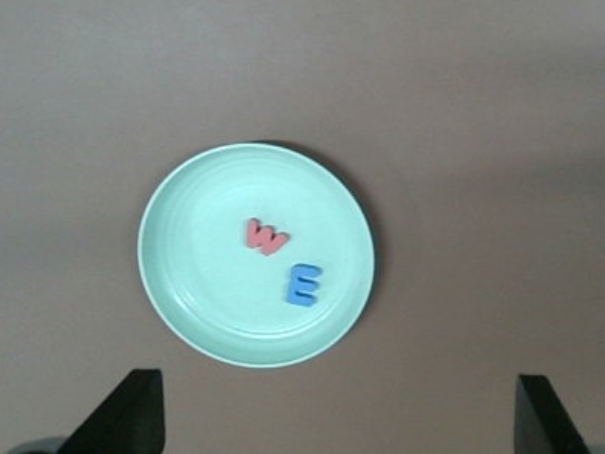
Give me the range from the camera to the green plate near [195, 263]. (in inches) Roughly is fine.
22
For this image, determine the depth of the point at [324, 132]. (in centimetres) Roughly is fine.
50
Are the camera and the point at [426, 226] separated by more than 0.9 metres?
no
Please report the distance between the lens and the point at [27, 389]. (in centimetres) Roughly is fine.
62
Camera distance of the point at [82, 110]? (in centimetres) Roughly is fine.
53
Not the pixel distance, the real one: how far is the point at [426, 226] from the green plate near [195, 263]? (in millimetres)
206
